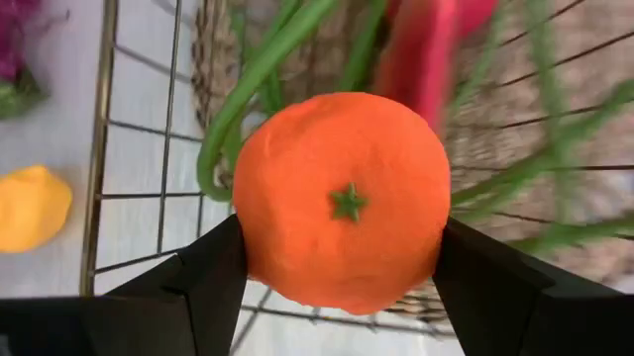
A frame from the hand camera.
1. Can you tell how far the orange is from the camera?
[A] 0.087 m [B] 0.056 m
[A]
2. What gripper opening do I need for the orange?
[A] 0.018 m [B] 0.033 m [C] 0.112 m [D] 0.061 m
[D]
